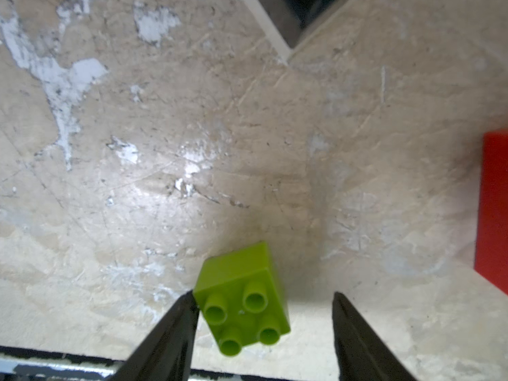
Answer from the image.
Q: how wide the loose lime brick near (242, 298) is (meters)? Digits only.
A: 0.031
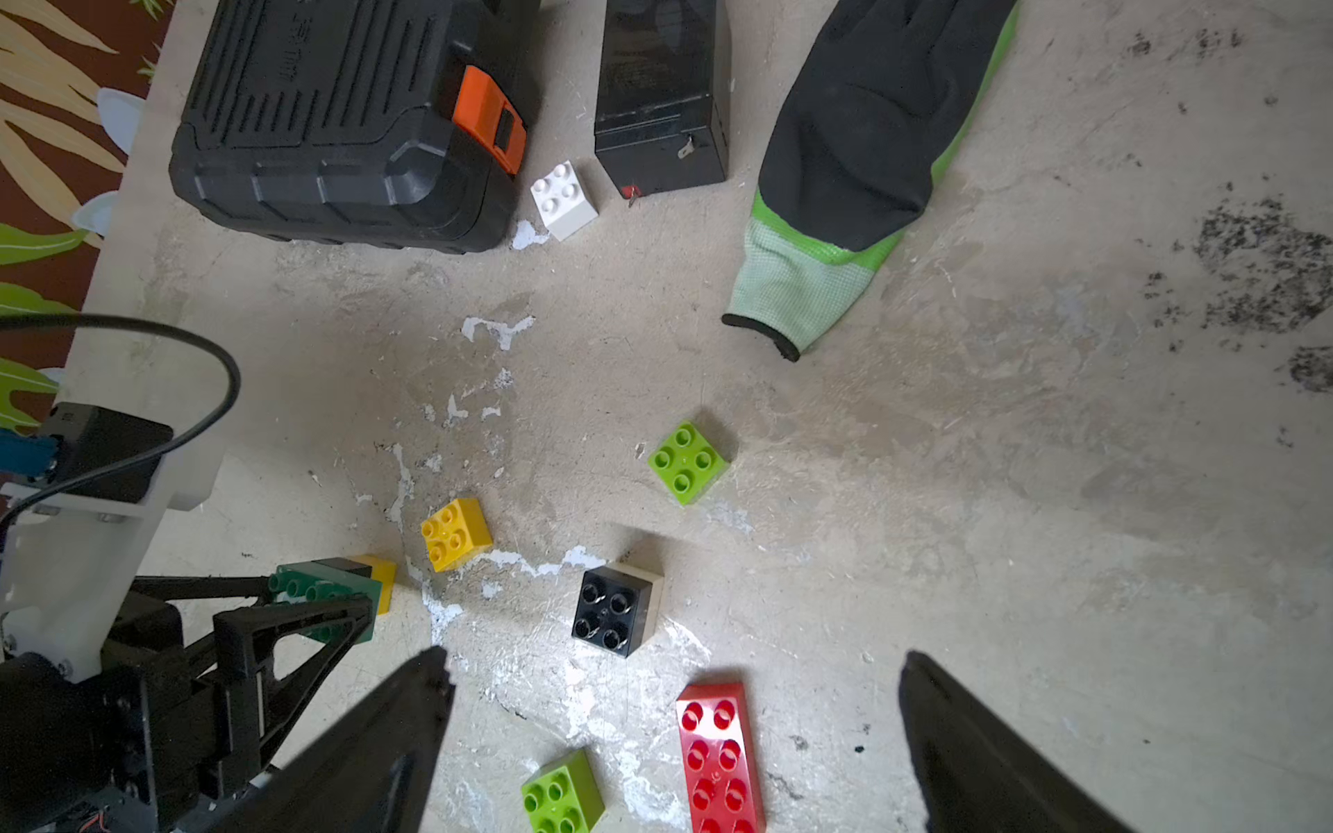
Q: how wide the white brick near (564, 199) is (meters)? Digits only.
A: 0.032
